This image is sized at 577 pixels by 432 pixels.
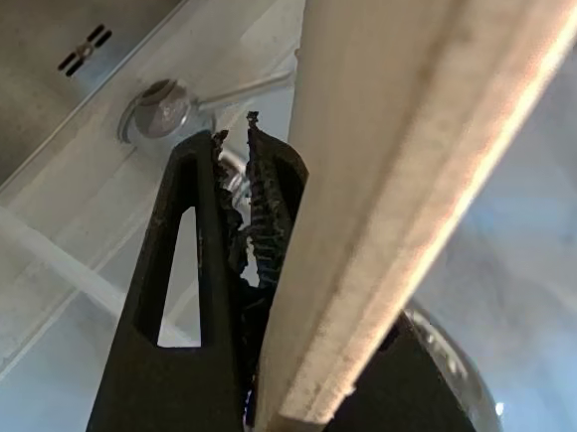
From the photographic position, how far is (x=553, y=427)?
55.7cm

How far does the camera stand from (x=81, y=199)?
529 mm

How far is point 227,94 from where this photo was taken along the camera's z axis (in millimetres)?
578

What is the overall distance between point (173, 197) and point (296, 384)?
60 mm

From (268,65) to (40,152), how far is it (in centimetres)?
25.0

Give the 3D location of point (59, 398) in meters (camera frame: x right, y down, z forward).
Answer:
(-0.185, 0.147, 0.501)

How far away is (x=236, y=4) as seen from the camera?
0.558 metres

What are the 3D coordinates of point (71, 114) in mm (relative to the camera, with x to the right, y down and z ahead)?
(-166, -77, 467)

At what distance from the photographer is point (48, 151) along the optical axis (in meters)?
0.458

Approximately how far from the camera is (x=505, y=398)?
56.0 centimetres

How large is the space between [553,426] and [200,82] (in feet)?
1.326

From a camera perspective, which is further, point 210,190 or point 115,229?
point 115,229

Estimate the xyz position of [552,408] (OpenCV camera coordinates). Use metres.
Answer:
(0.204, 0.152, 0.563)

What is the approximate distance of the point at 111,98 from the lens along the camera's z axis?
47.7 cm

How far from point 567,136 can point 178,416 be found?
631mm

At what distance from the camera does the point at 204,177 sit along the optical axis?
0.116 meters

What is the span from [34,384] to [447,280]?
0.355 meters

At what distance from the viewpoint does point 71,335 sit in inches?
20.29

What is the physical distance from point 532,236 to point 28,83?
44.8 cm
